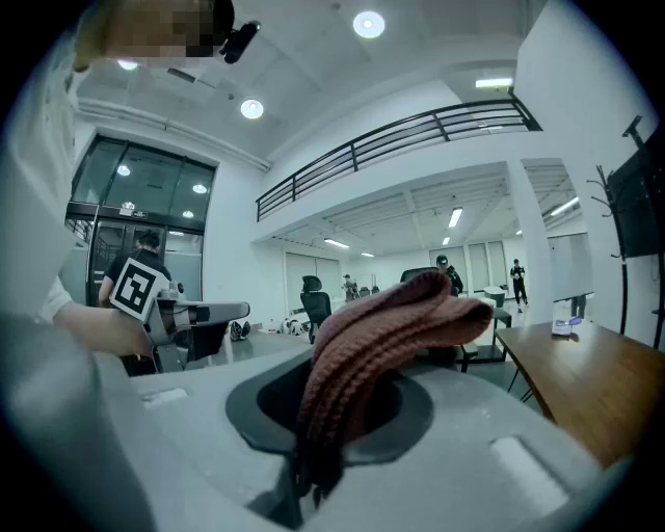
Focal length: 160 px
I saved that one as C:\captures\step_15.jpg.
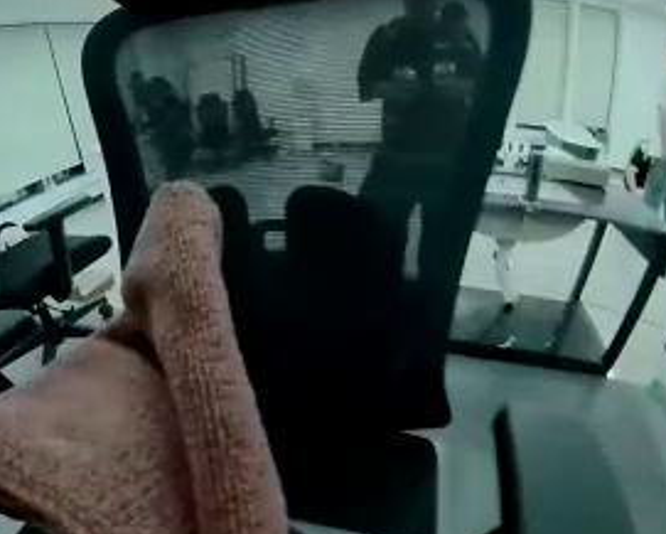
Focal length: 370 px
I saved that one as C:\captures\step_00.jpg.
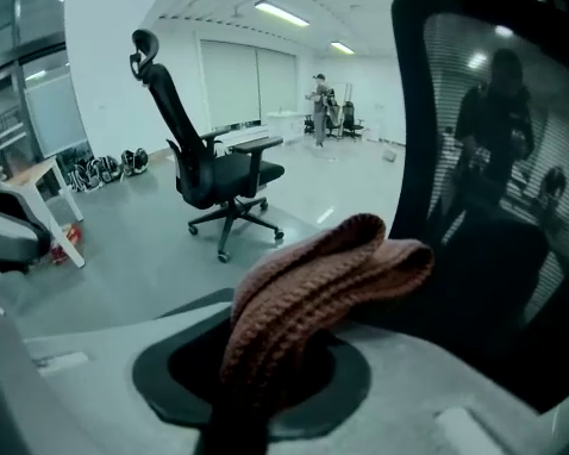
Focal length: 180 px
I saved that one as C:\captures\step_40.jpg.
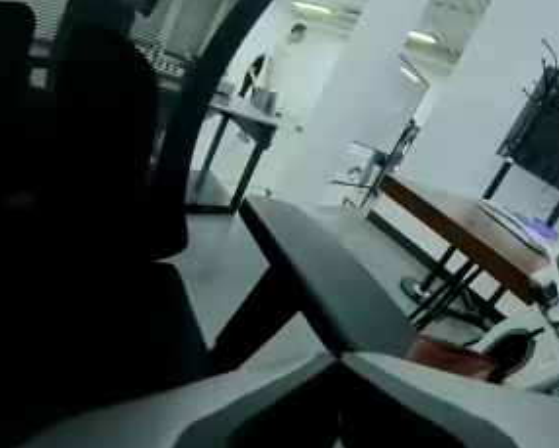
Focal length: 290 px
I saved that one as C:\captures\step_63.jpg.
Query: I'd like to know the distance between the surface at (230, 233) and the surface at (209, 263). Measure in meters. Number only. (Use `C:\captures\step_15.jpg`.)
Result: 0.92
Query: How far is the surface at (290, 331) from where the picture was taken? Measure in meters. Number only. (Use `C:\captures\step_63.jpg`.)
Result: 1.13
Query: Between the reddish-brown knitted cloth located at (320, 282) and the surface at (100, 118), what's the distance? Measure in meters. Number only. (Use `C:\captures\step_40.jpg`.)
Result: 3.74
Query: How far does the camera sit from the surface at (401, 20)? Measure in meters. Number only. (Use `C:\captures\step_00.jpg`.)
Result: 0.35
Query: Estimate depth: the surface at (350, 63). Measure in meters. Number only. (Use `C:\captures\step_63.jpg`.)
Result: 1.54
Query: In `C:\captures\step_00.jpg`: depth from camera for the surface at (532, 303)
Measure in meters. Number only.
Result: 1.56
